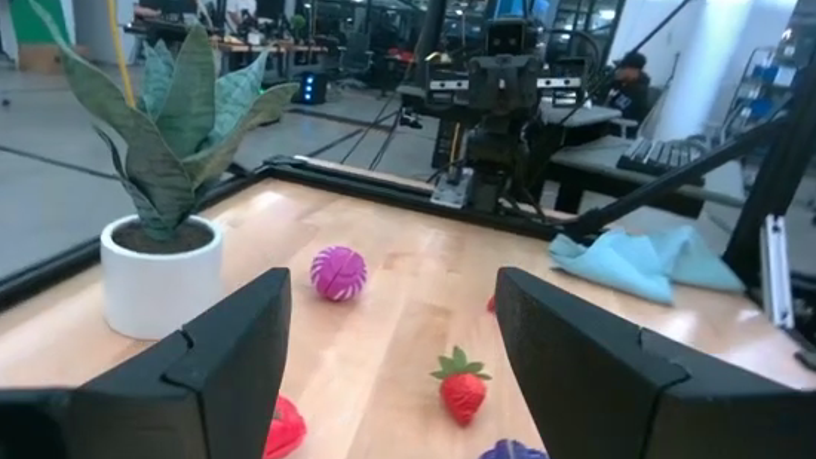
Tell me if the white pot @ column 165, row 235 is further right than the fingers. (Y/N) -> N
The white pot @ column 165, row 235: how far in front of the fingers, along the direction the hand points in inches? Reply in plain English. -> 10.3 in forward.
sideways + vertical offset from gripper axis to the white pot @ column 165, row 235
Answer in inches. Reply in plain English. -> You'd move 6.5 in left and 3.8 in down.
